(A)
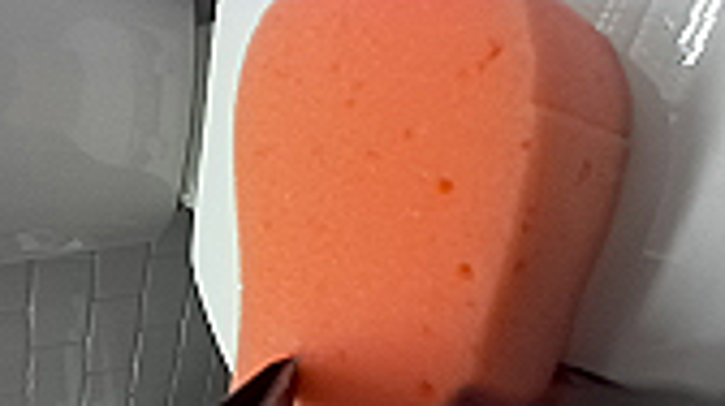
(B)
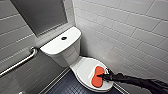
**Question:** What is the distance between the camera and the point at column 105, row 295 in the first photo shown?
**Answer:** 63.0 centimetres

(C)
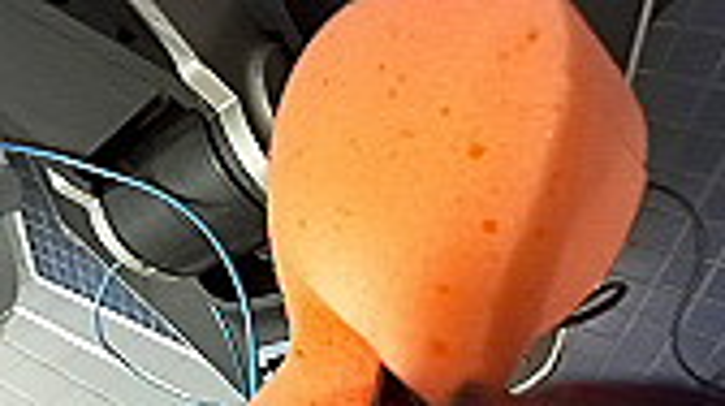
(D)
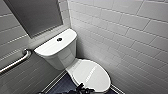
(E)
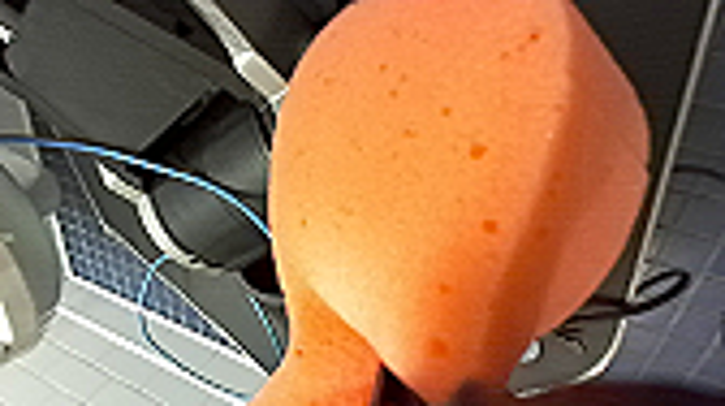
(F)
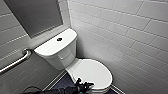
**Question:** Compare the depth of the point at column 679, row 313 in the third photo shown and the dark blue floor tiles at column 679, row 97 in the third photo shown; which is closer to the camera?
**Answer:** The dark blue floor tiles at column 679, row 97 in the third photo shown

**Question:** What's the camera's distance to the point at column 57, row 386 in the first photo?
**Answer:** 63.2 centimetres

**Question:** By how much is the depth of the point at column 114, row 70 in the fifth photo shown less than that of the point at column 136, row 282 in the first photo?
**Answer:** 45.6 centimetres

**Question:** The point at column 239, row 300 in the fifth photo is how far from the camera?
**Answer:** 39.8 centimetres

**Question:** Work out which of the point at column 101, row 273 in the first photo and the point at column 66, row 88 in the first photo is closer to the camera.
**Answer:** The point at column 66, row 88 in the first photo

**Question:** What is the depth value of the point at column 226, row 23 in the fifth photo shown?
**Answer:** 18.0 centimetres

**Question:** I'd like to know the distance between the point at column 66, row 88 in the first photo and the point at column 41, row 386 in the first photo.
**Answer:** 57.7 centimetres

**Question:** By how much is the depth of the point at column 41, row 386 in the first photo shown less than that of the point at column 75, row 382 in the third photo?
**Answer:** 29.2 centimetres

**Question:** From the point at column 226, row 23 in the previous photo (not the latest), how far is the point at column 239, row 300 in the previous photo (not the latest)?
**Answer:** 29.3 centimetres

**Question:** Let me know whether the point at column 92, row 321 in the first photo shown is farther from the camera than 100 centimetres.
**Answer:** Nope

